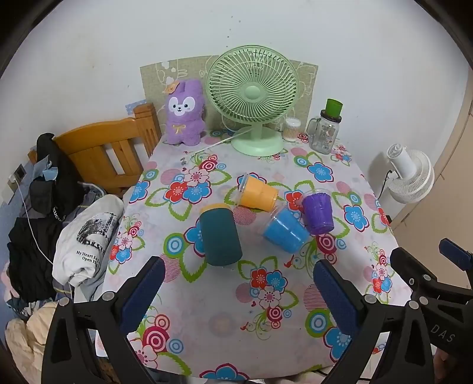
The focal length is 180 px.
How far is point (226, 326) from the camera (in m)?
0.26
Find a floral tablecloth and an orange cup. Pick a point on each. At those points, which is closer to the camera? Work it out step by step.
Floral tablecloth: at (266, 319), depth ≈ 26.4 cm
Orange cup: at (257, 193), depth ≈ 36.7 cm
Comparison: 26.4 < 36.7
Answer: floral tablecloth
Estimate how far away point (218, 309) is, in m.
0.28
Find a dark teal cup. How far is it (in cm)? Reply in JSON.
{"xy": [220, 235], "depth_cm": 31.1}
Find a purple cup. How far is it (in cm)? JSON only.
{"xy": [318, 211], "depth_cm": 34.0}
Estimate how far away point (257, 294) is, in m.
0.29
